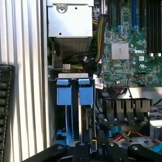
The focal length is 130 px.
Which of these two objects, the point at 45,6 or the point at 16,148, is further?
the point at 16,148

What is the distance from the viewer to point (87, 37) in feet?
0.62

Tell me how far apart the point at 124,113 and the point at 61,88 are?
0.15m

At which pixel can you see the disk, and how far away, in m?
[87,101], 0.196 m

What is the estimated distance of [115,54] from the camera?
1.060 ft

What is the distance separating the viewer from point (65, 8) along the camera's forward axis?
0.18 meters

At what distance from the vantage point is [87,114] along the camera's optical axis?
0.20 m

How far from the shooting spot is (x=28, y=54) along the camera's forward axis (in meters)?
0.35

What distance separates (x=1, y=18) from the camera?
34.3 cm

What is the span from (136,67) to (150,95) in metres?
0.09

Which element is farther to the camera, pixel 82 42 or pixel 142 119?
pixel 142 119

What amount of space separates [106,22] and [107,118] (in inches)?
7.45

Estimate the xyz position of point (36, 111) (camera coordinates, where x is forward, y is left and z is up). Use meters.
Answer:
(0.354, 0.117, -0.081)

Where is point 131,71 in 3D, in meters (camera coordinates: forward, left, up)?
(0.336, -0.129, 0.025)

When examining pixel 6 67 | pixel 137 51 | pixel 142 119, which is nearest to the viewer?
pixel 142 119

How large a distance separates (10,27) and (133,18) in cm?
31.4

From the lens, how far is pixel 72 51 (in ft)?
0.91

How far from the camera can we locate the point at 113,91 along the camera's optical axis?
33.5 cm
